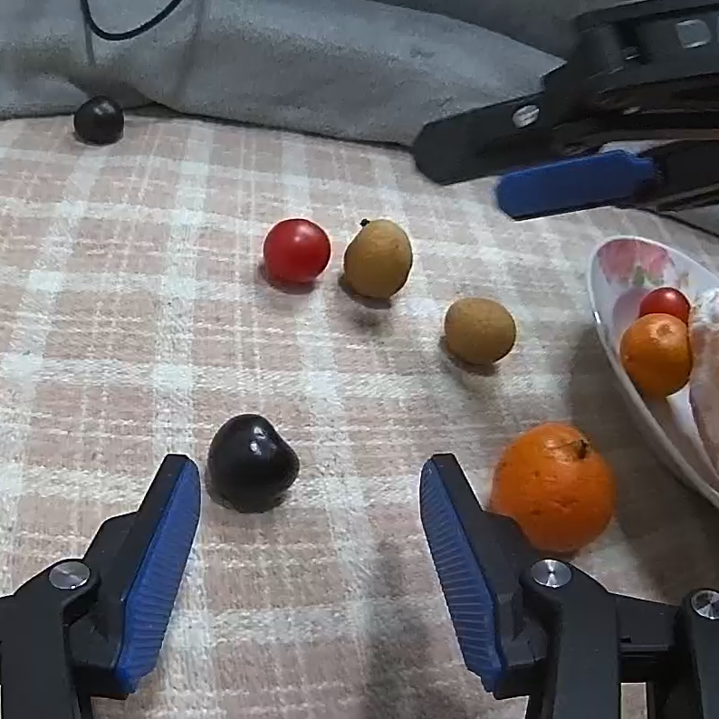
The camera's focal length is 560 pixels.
Input: Going from the small dark ball at (x=99, y=119) to the orange at (x=551, y=486), what are the camera-frame left/right, up/down and forward/back distances?
(1) 0.167 m right, 0.141 m up, 0.095 m back
(2) 0.167 m left, 0.141 m down, 0.095 m back
(3) 0.167 m left, 0.141 m up, 0.095 m back
(4) 0.167 m right, 0.141 m down, 0.095 m back
Output: (4) 0.167 m right, 0.141 m down, 0.095 m back
Input: On the screen, which way vertically is the floral plate at (x=610, y=266) from the dark plum-like fruit at (x=251, y=462)? Up or down?
(1) up
(2) down
Output: (1) up
Input: left or right: which way does the orange at (x=551, y=486) go to reach the dark plum-like fruit at (x=251, y=462)?
(1) right
(2) left
Output: (2) left
Input: To reach where the dark plum-like fruit at (x=251, y=462) sits, must the small dark ball move closer to the camera or farther from the camera?
(1) farther
(2) closer
Output: (2) closer
Input: If you use the dark plum-like fruit at (x=251, y=462) as a reference, is the floral plate at (x=610, y=266) on the left or the right in the photo?
(1) right
(2) left
Output: (1) right
